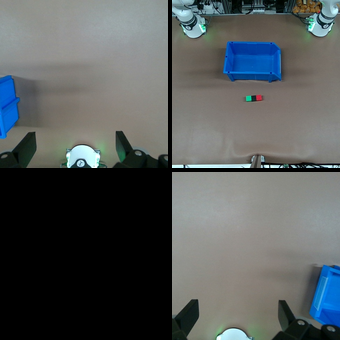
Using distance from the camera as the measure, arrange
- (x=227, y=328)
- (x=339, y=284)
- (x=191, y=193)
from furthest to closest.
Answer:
(x=227, y=328), (x=339, y=284), (x=191, y=193)

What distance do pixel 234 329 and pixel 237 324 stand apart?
2.7 cm

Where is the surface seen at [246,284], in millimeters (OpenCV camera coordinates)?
(-44, 139, 653)

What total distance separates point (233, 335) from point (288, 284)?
0.38 m

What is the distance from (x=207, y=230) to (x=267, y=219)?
274 millimetres

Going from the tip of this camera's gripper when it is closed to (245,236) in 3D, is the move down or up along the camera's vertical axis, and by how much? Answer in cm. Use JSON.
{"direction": "up", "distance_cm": 15.2}

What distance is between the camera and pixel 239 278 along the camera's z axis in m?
0.65

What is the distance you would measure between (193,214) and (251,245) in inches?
11.56

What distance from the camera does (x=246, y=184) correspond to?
574 millimetres

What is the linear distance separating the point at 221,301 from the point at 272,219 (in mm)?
464

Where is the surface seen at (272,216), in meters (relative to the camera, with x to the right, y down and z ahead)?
(0.074, -0.174, 0.602)

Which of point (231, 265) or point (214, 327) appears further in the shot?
point (214, 327)

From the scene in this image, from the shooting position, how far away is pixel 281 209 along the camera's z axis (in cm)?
59.5

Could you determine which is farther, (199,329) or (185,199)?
(199,329)

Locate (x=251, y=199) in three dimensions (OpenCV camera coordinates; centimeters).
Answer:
(-2.0, -24.3, 58.8)

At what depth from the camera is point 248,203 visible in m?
0.59

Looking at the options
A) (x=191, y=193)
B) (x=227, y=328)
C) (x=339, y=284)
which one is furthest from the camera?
(x=227, y=328)

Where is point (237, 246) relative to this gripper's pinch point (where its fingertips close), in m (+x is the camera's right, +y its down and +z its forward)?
(-0.063, -0.107, 0.462)

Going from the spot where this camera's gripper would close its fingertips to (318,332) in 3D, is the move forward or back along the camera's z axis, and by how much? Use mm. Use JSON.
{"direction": "back", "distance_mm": 60}

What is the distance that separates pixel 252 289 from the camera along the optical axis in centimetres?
65.7

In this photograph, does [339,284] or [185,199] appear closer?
[185,199]

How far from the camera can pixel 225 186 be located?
0.57 meters

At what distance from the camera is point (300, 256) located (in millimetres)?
629

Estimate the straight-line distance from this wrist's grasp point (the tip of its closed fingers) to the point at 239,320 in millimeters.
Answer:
594

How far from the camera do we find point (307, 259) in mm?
632

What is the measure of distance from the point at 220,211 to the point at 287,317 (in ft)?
1.86

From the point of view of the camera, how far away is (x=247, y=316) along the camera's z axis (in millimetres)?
682
